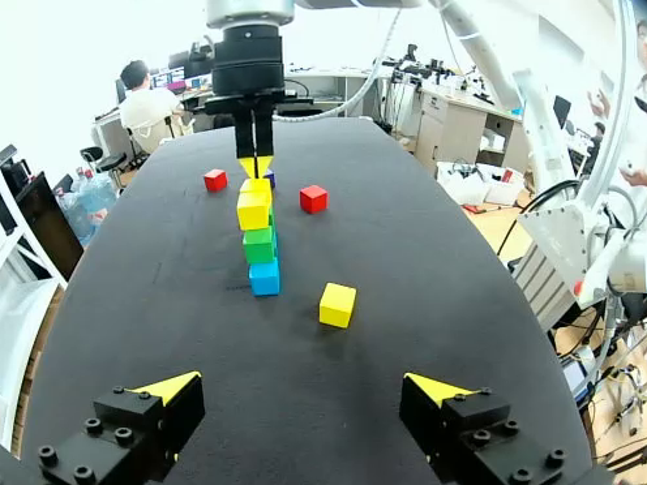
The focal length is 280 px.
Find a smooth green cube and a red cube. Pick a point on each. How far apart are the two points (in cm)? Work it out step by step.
Smooth green cube: pixel (257, 241), depth ~ 28.7 cm
Red cube: pixel (312, 196), depth ~ 40.1 cm
Offset in the image plane ~ 10.6 cm
Depth offset = 40.1 - 28.7 = 11.4 cm
Distance = sqrt(offset in the image plane**2 + depth offset**2) = sqrt(10.6**2 + 11.4**2) = 15.6 cm
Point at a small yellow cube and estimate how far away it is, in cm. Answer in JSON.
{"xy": [260, 185], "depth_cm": 31.0}
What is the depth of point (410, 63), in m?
1.620
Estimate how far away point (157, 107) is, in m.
1.532
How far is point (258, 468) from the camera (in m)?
0.190
